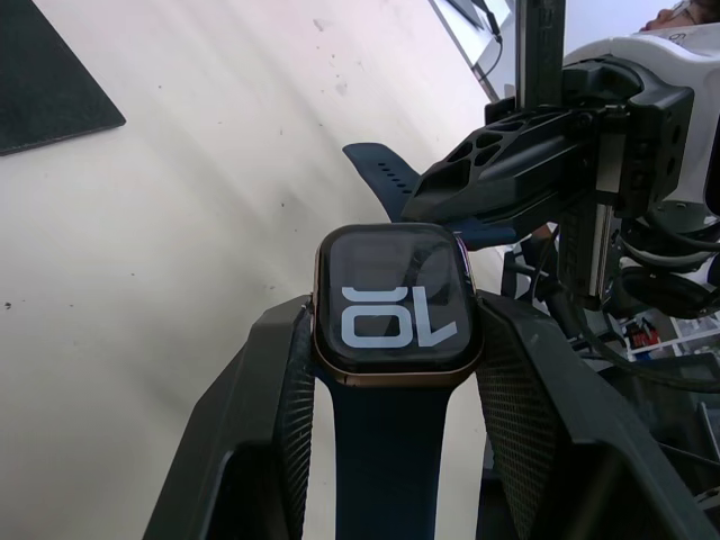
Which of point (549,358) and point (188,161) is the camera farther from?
Point (188,161)
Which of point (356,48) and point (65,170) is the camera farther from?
Point (356,48)
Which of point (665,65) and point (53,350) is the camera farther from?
Point (665,65)
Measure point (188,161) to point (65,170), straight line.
About 4.7 cm
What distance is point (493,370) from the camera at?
About 8.4 cm
